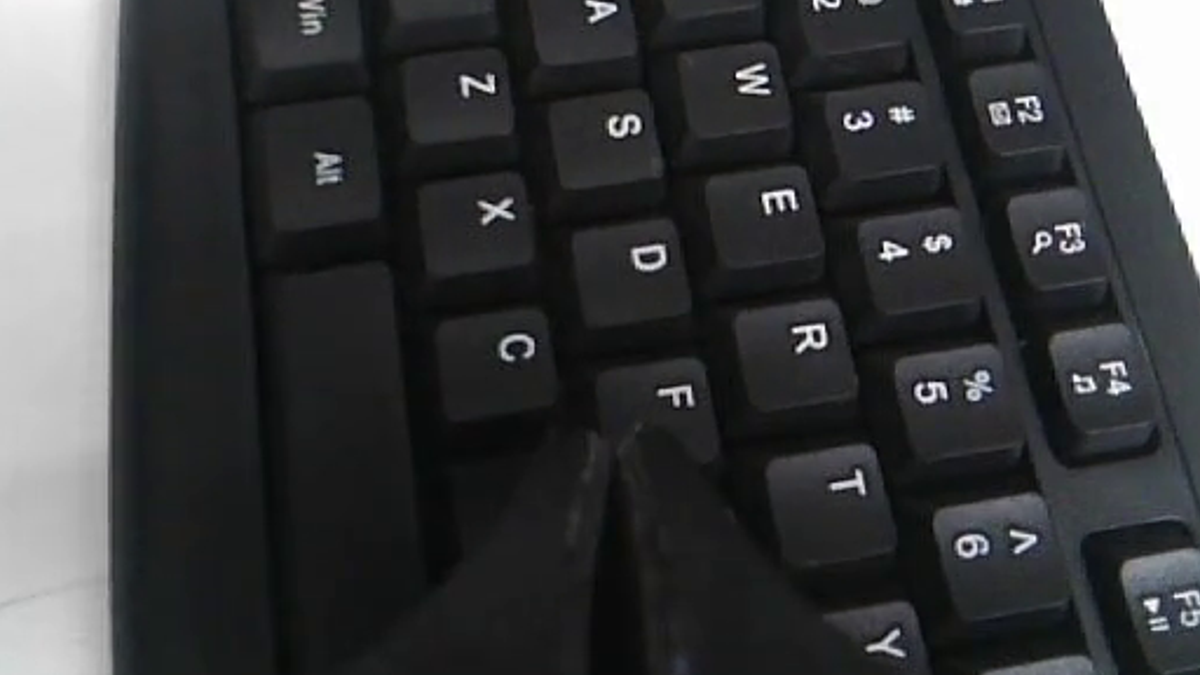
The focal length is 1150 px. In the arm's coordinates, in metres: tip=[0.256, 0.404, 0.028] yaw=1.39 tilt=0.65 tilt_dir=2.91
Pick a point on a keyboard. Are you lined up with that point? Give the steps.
Keyboard: pixel (673, 87)
Spot straight below the gripper: (597, 580)
Error right in the picture ≈ 0.009 m
Error up in the picture ≈ 0.067 m
Picture right, in the arm's axes = (cos(yaw), sin(yaw)) = (cos(1.39), sin(1.39)) = (0.180, 0.984)
Picture up, in the arm's axes = (-sin(yaw), cos(yaw)) = (-0.984, 0.180)
Move = error right · picture right + error up · picture up = 0.009 · (0.180, 0.984) + 0.067 · (-0.984, 0.180) = (-0.064, 0.021) m
New position = tip + move = (0.256, 0.404) + (-0.064, 0.021) = (0.192, 0.425) m
Distance to move = √((-0.064)² + 0.021²) = 0.067 m
Lined up (within 0.02 m)? 0.067 ≥ 0.02, so no
